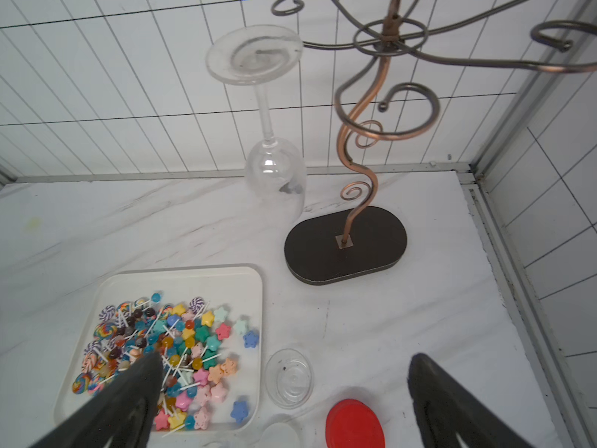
[INFO] depth gap pixel (447,332) vs the red lid seen at (354,425) (cm): 7.3
[INFO] deeper object, pixel (157,166) vs pixel (298,336): pixel (157,166)
[INFO] distance from camera to pixel (202,211) (cm): 53.2
[INFO] more distant: pixel (556,383) or pixel (287,64): pixel (556,383)
[INFO] lens-to-pixel (150,93) distance (cm): 45.1
